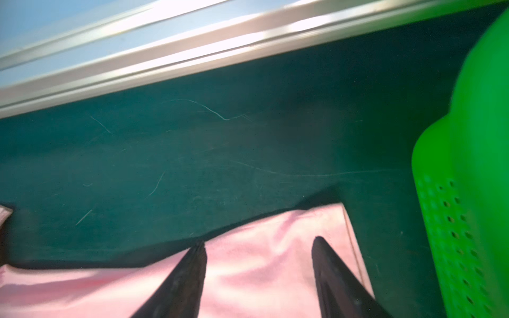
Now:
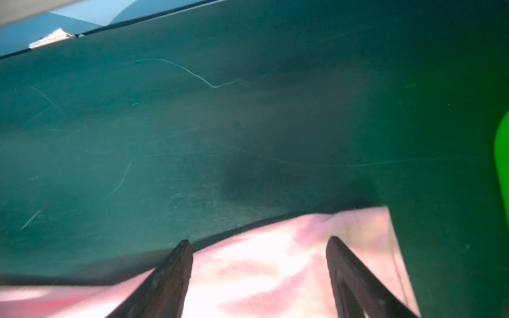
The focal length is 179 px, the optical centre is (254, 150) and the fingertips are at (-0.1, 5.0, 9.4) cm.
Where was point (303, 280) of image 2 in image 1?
[287, 257]
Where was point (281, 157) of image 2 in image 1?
[272, 169]
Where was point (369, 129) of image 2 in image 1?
[332, 150]
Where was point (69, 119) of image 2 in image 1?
[118, 141]
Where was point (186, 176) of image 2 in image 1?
[204, 183]
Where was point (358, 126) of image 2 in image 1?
[324, 148]
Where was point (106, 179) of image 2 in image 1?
[144, 186]
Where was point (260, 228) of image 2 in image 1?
[257, 221]
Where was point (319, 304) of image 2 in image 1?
[299, 275]
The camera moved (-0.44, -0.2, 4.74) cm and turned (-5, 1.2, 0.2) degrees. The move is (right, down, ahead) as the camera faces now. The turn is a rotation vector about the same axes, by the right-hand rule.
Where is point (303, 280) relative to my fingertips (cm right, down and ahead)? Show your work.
In image 1: (287, 257)
Lens distortion: small
Without the rotation = (287, 257) rotated by (5, -1.2, -0.2) degrees = (282, 236)
Disparity in y = 236 - 280 = -44 px
Pixels from centre = 236 - 150 = 86 px
Depth = (focal length * move down - pixels from centre * move ahead) / disparity = (179 * (-0.2) - 86 * 4.74) / (-44) = (-35.8 - 407.64) / (-44) = -443.44 / (-44) = 10.1 cm
Right of the camera ~ 2.8 cm
Down from the camera ~ 6.9 cm
From the fingertips = (right, down, depth) - fingertips = (2.8, 6.9, 10.1) - (-0.1, 5.0, 9.4) = (2.9, 1.9, 0.7) cm
If I closed now, would that point be between the fingertips? no
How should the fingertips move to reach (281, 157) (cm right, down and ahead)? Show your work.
In image 1: (272, 169)
Lens distortion: small
Without the rotation = (272, 169) rotated by (5, -1.2, -0.2) degrees = (268, 153)
Disparity in x = 268 - 281 = -13 px
Pixels from centre = 268 - 254 = 14 px
Depth = (focal length * move right - pixels from centre * move ahead) / disparity = (179 * (-0.44) - 14 * 4.74) / (-13) = (-78.76 - 66.36) / (-13) = -145.12 / (-13) = 11.2 cm
Right of the camera = (x - centre x) * depth / focal length = (281 - 254) * 11.2 / 179 = 1.7 cm
Down from the camera = (y - centre y) * depth / focal length = (157 - 150) * 11.2 / 179 = 0.4 cm
From the fingertips = (right, down, depth) - fingertips = (1.7, 0.4, 11.2) - (-0.1, 5.0, 9.4) = (1.8, -4.6, 1.8) cm
If I closed now, would that point be between the fingertips? no
